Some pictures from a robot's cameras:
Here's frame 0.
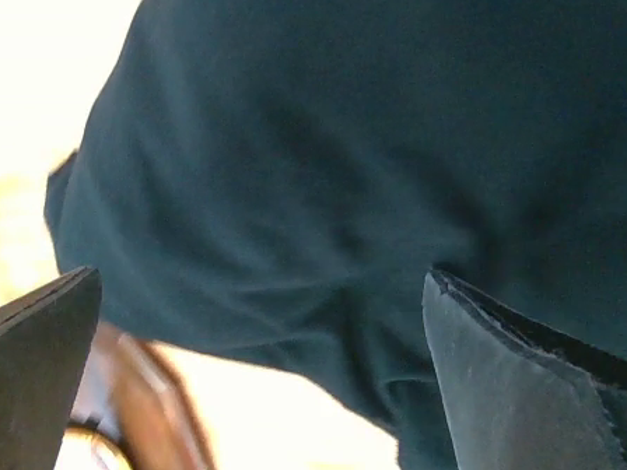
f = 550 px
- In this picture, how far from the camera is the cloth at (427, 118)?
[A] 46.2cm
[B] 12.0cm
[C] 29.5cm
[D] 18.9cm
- B
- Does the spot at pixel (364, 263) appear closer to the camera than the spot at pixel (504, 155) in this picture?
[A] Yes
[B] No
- B
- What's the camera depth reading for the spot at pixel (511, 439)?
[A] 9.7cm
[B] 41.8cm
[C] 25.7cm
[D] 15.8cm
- A
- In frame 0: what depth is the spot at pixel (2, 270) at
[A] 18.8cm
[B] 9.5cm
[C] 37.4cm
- C
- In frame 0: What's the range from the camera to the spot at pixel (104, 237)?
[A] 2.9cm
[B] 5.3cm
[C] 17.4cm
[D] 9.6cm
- C
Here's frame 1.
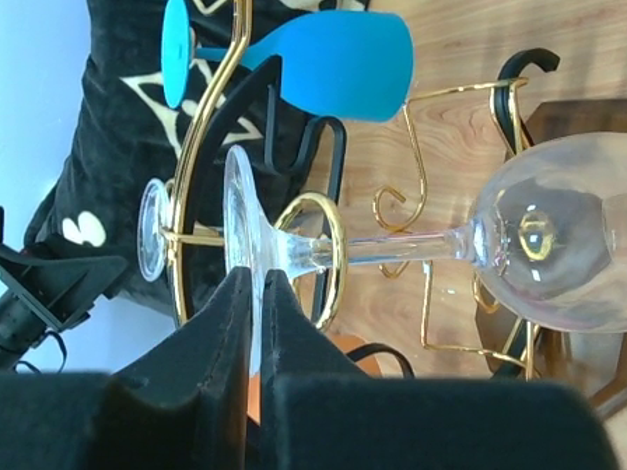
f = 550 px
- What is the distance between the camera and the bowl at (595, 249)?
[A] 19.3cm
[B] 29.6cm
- A
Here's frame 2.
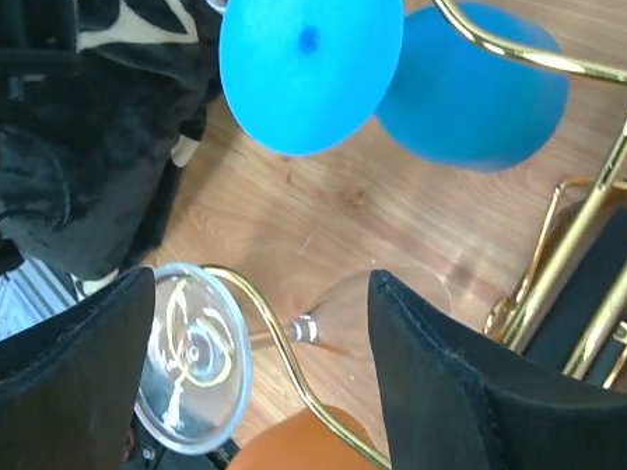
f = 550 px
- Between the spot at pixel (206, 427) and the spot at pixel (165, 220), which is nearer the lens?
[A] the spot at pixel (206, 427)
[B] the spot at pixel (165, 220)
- A
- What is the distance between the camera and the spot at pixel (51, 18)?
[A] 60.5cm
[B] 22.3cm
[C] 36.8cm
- B
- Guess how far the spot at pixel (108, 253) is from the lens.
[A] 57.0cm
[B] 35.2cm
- A
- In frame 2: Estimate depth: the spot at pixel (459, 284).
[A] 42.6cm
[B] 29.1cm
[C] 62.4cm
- A
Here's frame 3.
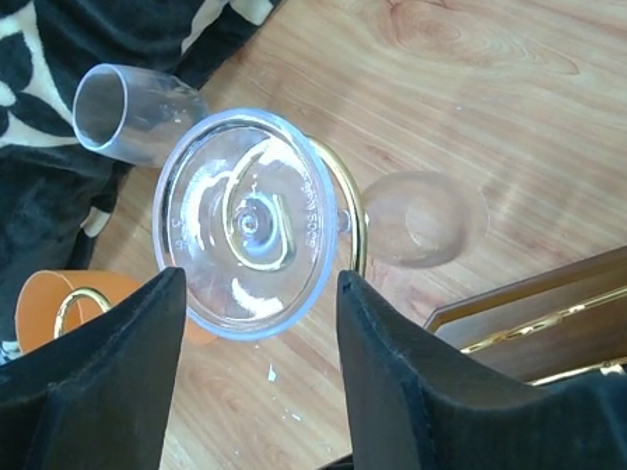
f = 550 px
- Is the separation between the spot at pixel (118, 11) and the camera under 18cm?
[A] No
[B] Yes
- A
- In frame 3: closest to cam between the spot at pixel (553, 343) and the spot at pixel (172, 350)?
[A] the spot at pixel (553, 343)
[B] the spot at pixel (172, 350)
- B
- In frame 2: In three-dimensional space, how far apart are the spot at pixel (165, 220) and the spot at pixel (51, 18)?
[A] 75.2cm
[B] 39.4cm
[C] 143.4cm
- B
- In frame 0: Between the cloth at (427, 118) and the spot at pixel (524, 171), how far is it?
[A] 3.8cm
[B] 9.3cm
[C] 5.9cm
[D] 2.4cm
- D
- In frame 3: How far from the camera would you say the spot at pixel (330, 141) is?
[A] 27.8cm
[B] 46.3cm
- B
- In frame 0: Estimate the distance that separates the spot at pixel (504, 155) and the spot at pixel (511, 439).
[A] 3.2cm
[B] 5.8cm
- B
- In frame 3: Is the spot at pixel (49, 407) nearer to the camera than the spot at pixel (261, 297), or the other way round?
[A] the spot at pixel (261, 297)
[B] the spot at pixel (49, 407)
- B
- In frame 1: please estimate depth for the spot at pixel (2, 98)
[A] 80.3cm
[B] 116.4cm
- A
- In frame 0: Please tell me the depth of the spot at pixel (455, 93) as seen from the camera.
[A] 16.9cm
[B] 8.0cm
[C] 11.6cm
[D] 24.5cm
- C
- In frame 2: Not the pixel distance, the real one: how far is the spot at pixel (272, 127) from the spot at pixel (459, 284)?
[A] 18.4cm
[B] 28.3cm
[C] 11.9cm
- B
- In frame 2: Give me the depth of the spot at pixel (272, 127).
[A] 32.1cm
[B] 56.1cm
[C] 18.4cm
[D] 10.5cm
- C
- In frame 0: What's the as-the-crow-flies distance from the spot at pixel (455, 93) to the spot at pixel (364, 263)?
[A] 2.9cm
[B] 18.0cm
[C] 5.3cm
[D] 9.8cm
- C
